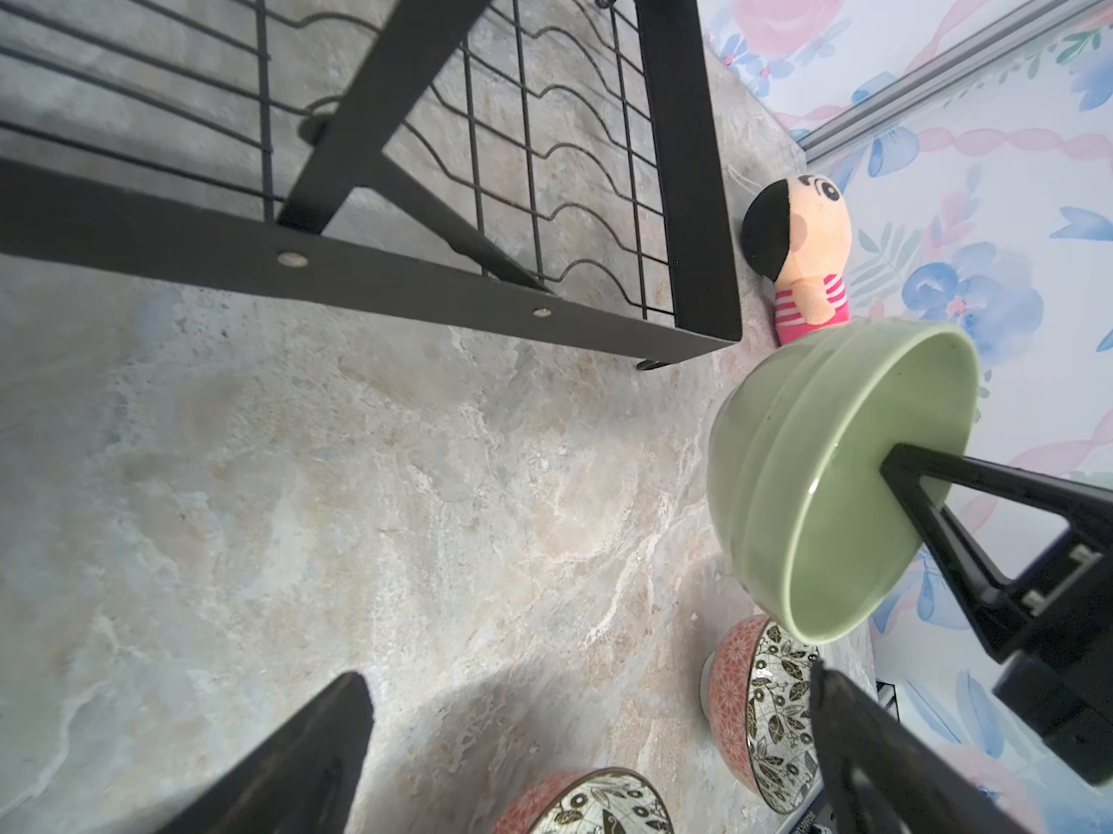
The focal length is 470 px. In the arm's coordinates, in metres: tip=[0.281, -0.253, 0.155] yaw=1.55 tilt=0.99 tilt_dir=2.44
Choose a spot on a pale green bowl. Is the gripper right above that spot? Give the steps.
Pale green bowl: pixel (884, 357)
Going straight down, the gripper lands at: (358, 617)
Offset right in the image ≈ 0.083 m
Offset up in the image ≈ 0.078 m
Image right, in the arm's axes = (cos(yaw), sin(yaw)) = (cos(1.55), sin(1.55)) = (0.021, 1.000)
Image up, in the arm's axes = (-sin(yaw), cos(yaw)) = (-1.000, 0.021)
Move = offset right × image right + offset up × image up = 0.083 × (0.021, 1.000) + 0.078 × (-1.000, 0.021) = (-0.076, 0.085) m
Goal = tip + move = (0.281, -0.253) + (-0.076, 0.085) = (0.205, -0.168) m
Length of the move = √((-0.076)² + 0.085²) = 0.114 m
Lined up (within 0.02 m)? 0.114 ≥ 0.02, so no
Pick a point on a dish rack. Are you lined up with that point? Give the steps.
Dish rack: pixel (54, 186)
Going straight down, the gripper lands at: (358, 617)
Offset right in the image ≈ -0.097 m
Offset up in the image ≈ 0.103 m
Image right, in the arm's axes = (cos(yaw), sin(yaw)) = (cos(1.55), sin(1.55)) = (0.021, 1.000)
Image up, in the arm's axes = (-sin(yaw), cos(yaw)) = (-1.000, 0.021)
Move = offset right × image right + offset up × image up = -0.097 × (0.021, 1.000) + 0.103 × (-1.000, 0.021) = (-0.105, -0.095) m
Goal = tip + move = (0.281, -0.253) + (-0.105, -0.095) = (0.176, -0.348) m
Length of the move = √((-0.105)² + (-0.095)²) = 0.142 m
Lined up (within 0.02 m)? 0.142 ≥ 0.02, so no
